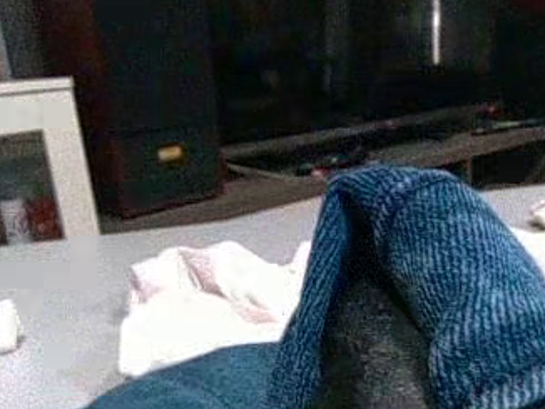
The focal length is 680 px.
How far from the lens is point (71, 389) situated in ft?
1.576

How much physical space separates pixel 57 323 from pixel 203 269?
0.462 feet

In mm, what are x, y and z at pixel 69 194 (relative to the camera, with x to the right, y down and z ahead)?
(-363, -14, 1304)

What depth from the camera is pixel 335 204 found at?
9.3 cm

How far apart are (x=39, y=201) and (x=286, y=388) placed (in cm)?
130.5

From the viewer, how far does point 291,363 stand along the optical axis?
0.273 ft

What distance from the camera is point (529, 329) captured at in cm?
6.3

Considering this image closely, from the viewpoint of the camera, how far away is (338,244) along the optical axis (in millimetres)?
89

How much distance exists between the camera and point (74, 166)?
51.33 inches

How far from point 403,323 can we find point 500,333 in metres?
0.014

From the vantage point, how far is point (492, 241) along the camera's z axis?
7.6 cm

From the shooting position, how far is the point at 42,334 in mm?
589

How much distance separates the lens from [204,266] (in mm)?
575

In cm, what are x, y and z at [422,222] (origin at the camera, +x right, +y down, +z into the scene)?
(1.8, 0.2, 8.1)

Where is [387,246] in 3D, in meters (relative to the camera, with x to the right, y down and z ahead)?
(0.014, 0.005, 0.083)

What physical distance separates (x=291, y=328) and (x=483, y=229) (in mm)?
28
